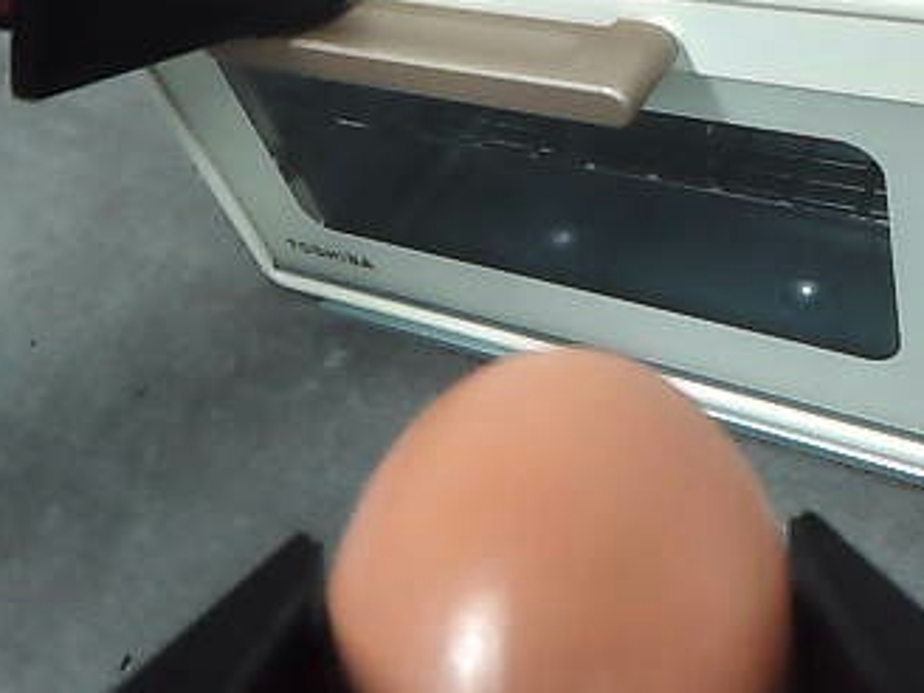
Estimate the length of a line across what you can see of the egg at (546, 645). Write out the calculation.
Physical span ≈ 3.6 cm
Edge pixels: (333, 645), (790, 645)
Span in the image = 790 − 333 = 457 px
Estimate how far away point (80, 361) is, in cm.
55.7
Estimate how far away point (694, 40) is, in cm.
30.0
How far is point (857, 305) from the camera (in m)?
0.367
